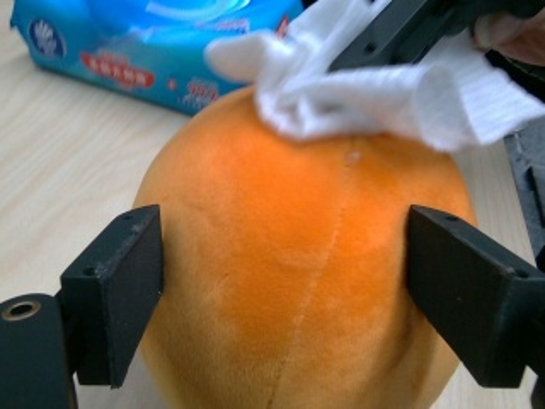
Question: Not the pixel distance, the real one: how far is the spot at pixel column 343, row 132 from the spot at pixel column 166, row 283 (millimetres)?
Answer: approx 56 millimetres

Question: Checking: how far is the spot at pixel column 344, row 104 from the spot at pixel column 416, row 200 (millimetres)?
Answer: Roughly 29 millimetres in a straight line.

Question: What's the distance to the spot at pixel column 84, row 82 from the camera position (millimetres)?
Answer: Around 282 millimetres.

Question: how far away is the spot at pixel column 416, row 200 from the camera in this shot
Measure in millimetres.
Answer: Close to 93 millimetres.

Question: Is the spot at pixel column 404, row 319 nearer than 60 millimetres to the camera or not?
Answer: No

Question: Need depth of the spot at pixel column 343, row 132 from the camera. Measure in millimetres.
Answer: Looks like 88 millimetres.

